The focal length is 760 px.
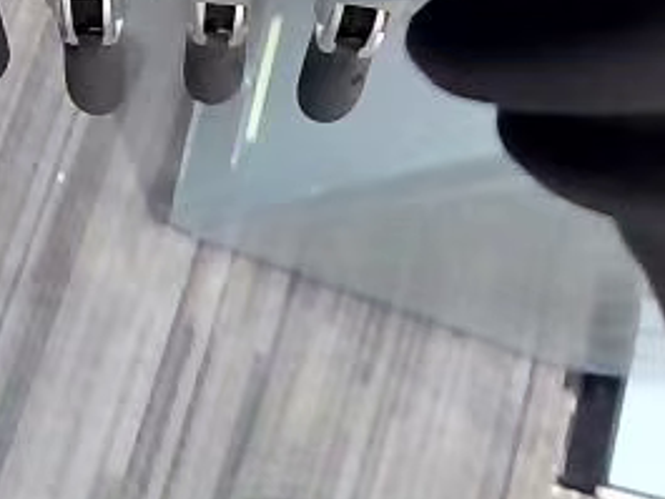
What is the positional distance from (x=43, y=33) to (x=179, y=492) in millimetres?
405

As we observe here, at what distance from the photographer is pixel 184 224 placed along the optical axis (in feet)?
2.106

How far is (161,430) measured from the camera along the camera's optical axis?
648mm

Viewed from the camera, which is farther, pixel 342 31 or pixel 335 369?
pixel 335 369

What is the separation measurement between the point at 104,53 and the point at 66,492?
0.531 metres

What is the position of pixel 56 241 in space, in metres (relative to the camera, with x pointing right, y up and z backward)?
(-0.228, 0.006, -0.601)

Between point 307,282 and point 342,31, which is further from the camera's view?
point 307,282

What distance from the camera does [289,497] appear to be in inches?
28.07

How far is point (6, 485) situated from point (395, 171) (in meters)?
0.411

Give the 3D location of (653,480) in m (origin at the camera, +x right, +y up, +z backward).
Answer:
(0.323, -0.234, -0.841)

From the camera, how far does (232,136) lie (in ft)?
1.914

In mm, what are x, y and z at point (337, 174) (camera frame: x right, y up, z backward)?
(1, 44, -440)

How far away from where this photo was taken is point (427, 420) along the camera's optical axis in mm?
795

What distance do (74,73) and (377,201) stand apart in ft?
0.910

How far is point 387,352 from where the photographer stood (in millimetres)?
769

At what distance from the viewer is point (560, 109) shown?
0.248ft

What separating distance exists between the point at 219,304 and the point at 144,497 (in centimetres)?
17.2

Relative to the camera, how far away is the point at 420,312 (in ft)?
2.528

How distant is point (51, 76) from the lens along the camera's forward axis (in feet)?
1.957

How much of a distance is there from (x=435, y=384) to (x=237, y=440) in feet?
0.733
